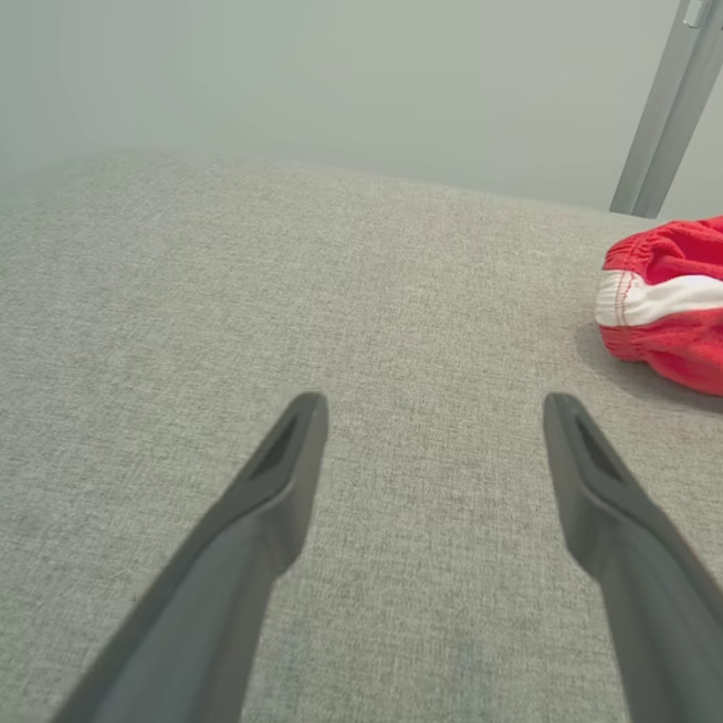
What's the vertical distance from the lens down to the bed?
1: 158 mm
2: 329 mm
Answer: 1: 158 mm
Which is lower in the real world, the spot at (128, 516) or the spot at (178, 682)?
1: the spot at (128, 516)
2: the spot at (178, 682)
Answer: 1: the spot at (128, 516)
